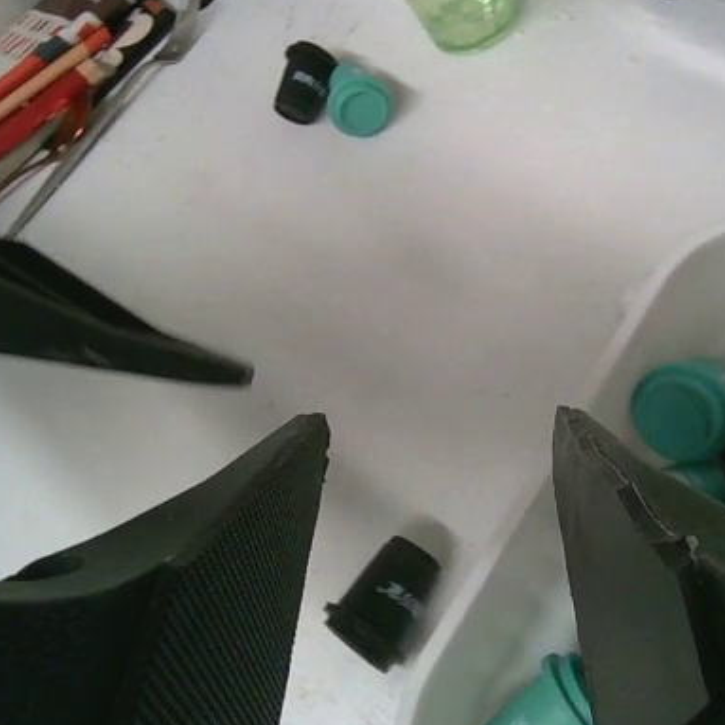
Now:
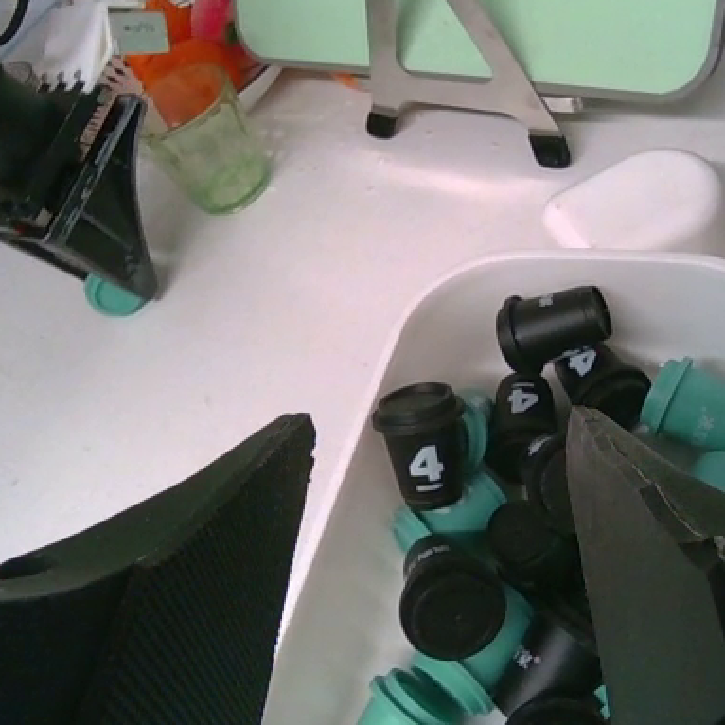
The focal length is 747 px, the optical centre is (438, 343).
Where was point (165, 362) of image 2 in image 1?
[368, 216]
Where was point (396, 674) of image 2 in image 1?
[572, 660]
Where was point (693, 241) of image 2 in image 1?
out of view
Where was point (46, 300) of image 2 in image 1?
[255, 111]
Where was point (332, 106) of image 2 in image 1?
out of view
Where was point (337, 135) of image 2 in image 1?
out of view
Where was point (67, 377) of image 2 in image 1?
[265, 205]
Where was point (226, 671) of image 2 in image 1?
on the gripper
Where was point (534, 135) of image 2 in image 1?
out of view
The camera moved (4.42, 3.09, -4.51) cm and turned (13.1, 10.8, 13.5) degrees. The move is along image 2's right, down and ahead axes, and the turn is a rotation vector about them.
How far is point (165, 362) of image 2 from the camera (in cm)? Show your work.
Same point in image 1: (368, 216)
Lens distortion: small
Corrected for the turn = (368, 216) rotated by (-13.1, -10.8, -13.5) degrees = (215, 423)
Parallax in y = 423 − 362 = 61 px
Pixels from centre = 423 − 343 = 80 px
Depth = (focal length × move down − pixels from centre × move ahead) / parallax = (747 × 3.09 − 80 × (-4.51)) / 61 = (2308.23 − (-360.8)) / 61 = 2669.03 / 61 = 43.8 cm
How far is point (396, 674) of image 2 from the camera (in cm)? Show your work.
Same point in image 1: (572, 660)
Lens distortion: small
Corrected for the turn = (572, 660) rotated by (-13.1, -10.8, -13.5) degrees = (537, 844)
Parallax in y = 844 − 674 = 170 px
Pixels from centre = 844 − 343 = 501 px
Depth = (focal length × move down − pixels from centre × move ahead) / parallax = (747 × 3.09 − 501 × (-4.51)) / 170 = (2308.23 − (-2259.51)) / 170 = 4567.74 / 170 = 26.9 cm
